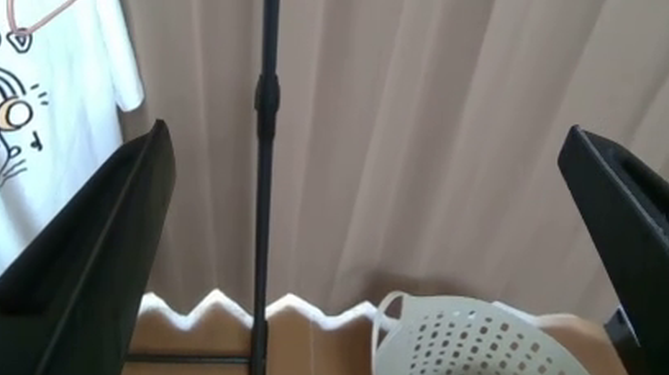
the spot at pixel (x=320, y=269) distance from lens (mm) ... 1314
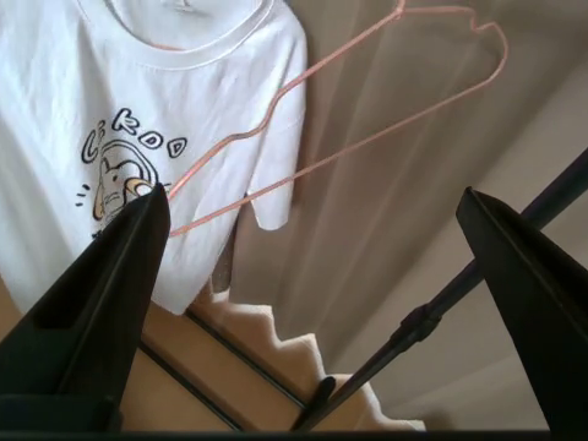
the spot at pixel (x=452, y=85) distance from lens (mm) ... 521
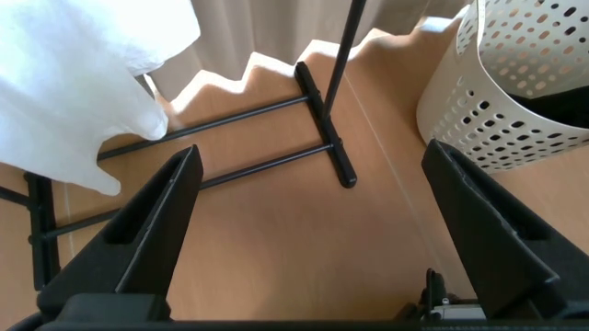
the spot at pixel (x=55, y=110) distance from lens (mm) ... 353
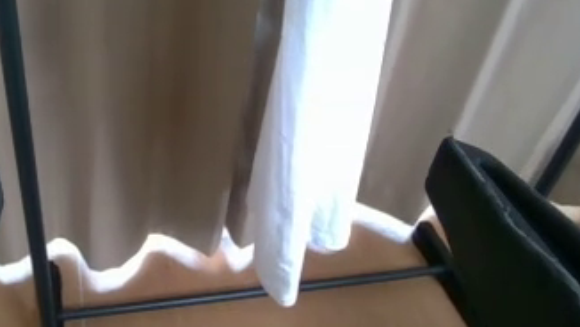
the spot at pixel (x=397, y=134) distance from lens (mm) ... 1147
